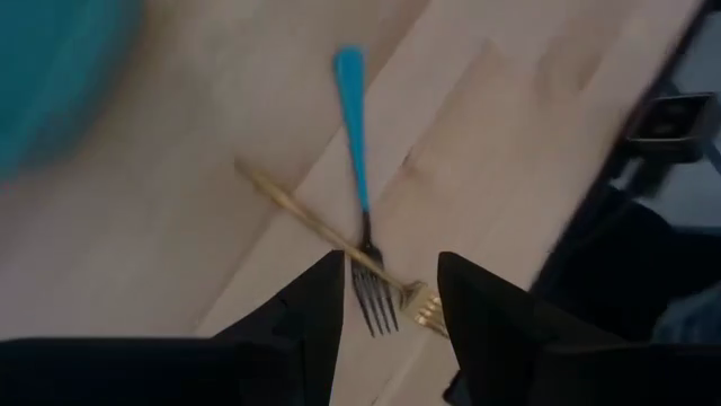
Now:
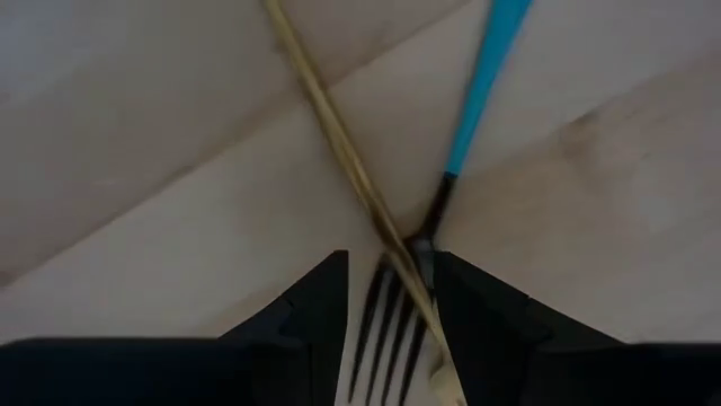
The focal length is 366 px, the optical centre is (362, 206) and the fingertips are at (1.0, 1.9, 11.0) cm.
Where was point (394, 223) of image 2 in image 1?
[349, 244]
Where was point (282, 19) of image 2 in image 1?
[256, 173]
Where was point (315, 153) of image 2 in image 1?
[297, 230]
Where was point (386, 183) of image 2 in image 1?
[337, 227]
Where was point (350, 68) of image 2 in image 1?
[298, 180]
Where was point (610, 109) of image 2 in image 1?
[419, 147]
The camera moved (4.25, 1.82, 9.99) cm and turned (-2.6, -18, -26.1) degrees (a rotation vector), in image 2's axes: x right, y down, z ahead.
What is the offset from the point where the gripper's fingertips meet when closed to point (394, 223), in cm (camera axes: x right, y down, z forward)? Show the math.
Same point in image 1: (349, 244)
Lens distortion: small
With the camera's turn undone = (349, 244) rotated by (2.6, 18, 26.1) degrees = (450, 245)
Shift in x = 450 - 394 = 56 px
Pixels from centre = 450 - 362 = 88 px
Depth = (focal length * move right - pixels from centre * move ahead) / shift = (366 * 4.25 - 88 * 9.99) / 56 = (1555.5 - 879.12) / 56 = 676.38 / 56 = 12.1 cm
Right of the camera = (x - centre x) * depth / focal length = (394 - 362) * 12.1 / 366 = 1.1 cm
Down from the camera = (y - centre y) * depth / focal length = (223 - 206) * 12.1 / 366 = 0.6 cm
Offset = (right, down, depth) - fingertips = (1.1, 0.6, 12.1) - (1.0, 1.9, 11.0) = (0.1, -1.3, 1.1) cm
Between the fingers? no
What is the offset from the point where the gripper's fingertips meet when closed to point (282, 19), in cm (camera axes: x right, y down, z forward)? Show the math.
Same point in image 1: (256, 173)
Lens distortion: small
With the camera's turn undone = (256, 173) rotated by (2.6, 18, 26.1) degrees = (398, 141)
Shift in y = 141 - 19 = 122 px
Pixels from centre = 141 - 206 = -65 px
Depth = (focal length * move down - pixels from centre * move ahead) / shift = (366 * 1.82 - (-65) * 9.99) / 122 = (666.12 - (-649.35)) / 122 = 1315.47 / 122 = 10.8 cm
Right of the camera = (x - centre x) * depth / focal length = (282 - 362) * 10.8 / 366 = -2.4 cm
Down from the camera = (y - centre y) * depth / focal length = (19 - 206) * 10.8 / 366 = -5.5 cm
Offset = (right, down, depth) - fingertips = (-2.4, -5.5, 10.8) - (1.0, 1.9, 11.0) = (-3.4, -7.4, -0.2) cm
Between the fingers? no
